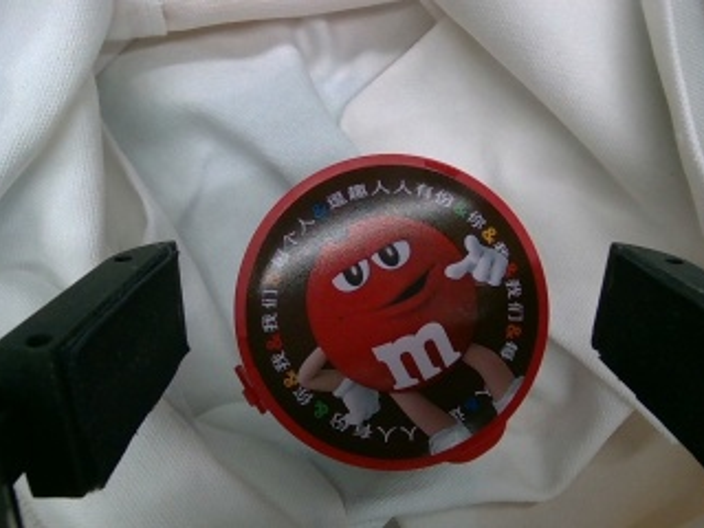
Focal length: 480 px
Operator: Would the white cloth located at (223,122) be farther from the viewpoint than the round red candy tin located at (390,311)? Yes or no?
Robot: yes
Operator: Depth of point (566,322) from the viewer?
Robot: About 0.152 meters.
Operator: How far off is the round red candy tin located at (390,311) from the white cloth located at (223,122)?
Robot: About 0.109 meters, straight-line.
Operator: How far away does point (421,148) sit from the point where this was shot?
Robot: 0.174 meters.
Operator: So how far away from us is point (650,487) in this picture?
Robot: Roughly 0.152 meters from the viewpoint.
